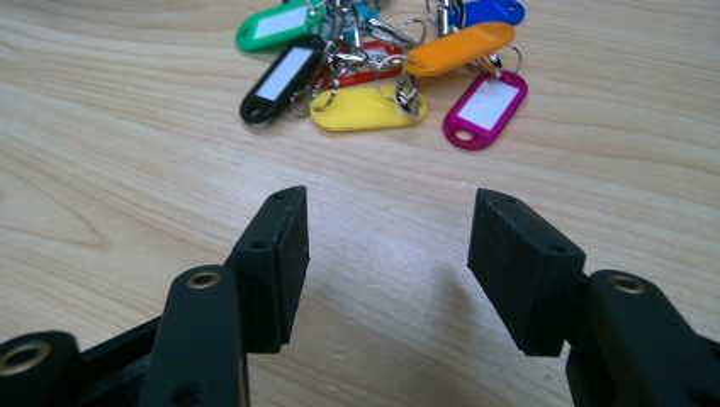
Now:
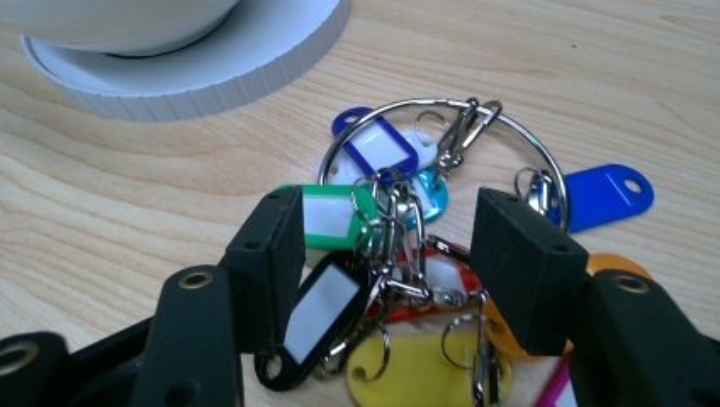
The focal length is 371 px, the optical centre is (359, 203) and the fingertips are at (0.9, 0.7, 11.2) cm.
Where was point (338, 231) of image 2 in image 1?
[297, 23]
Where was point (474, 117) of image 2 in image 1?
out of view
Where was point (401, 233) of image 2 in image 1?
[344, 15]
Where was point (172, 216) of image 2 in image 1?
[165, 45]
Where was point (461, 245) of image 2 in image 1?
[388, 22]
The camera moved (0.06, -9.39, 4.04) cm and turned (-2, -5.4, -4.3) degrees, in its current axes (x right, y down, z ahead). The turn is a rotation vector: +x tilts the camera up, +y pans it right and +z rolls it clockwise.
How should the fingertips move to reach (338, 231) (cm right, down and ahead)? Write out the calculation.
In image 1: (297, 23)
Lens distortion: small
With the camera's turn undone = (297, 23) rotated by (2, 5.4, 4.3) degrees = (346, 6)
Shift in y = 6 − 231 = -225 px
Pixels from centre = 6 − 203 = -197 px
Depth = (focal length × move down − pixels from centre × move ahead) ÷ shift = (371 × (-9.39) − (-197) × 4.04) ÷ (-225) = (-3483.69 − (-795.88)) ÷ (-225) = -2687.81 ÷ (-225) = 11.9 cm
Right of the camera = (x − centre x) × depth ÷ focal length = (338 − 359) × 11.9 ÷ 371 = -0.7 cm
Down from the camera = (y − centre y) × depth ÷ focal length = (231 − 203) × 11.9 ÷ 371 = 0.9 cm
From the fingertips = (right, down, depth) − fingertips = (-0.7, 0.9, 11.9) − (0.9, 0.7, 11.2) = (-1.6, 0.2, 0.7) cm
Would closing now pinch that exact spot? maybe
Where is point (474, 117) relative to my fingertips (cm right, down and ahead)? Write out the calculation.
In image 1: out of view, so can't triangulate
Depth by eye ≈ 15.0 cm
Right of the camera = (x − centre x) × depth ÷ focal length = (474 − 359) × 15.0 ÷ 371 = 4.6 cm
Down from the camera = (y − centre y) × depth ÷ focal length = (117 − 203) × 15.0 ÷ 371 = -3.5 cm
From the fingertips = (right, down, depth) − fingertips = (4.6, -3.5, 15.0) − (0.9, 0.7, 11.2) = (3.7, -4.2, 3.8) cm
Would closing now pinch that exact spot? no
